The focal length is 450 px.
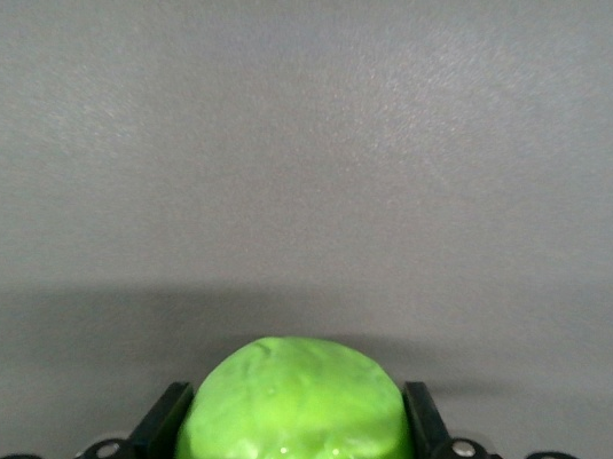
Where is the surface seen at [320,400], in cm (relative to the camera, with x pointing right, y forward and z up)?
(0.4, 11.9, -4.7)

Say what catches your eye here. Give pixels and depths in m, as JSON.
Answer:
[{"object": "apple", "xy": [291, 429], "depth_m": 0.112}]

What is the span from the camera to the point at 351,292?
0.181m

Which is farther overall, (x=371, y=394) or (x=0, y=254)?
(x=0, y=254)

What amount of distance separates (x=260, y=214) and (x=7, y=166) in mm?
103

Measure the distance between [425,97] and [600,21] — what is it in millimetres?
79

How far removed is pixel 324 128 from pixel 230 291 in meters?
0.076

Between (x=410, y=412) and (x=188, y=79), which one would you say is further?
(x=188, y=79)

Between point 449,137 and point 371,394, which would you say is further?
point 449,137

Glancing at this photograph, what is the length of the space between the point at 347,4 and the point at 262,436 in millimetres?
161

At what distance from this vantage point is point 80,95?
180 mm

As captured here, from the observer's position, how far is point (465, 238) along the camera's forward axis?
0.594ft

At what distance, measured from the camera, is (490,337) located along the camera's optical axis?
0.596 feet

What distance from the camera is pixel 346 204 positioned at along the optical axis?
0.593ft

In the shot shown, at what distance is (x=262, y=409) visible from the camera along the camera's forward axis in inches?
4.60

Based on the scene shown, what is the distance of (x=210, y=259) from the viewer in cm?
18.1

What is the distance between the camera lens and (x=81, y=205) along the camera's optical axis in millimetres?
181

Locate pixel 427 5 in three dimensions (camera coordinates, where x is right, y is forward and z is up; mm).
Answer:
(49, 180, 90)
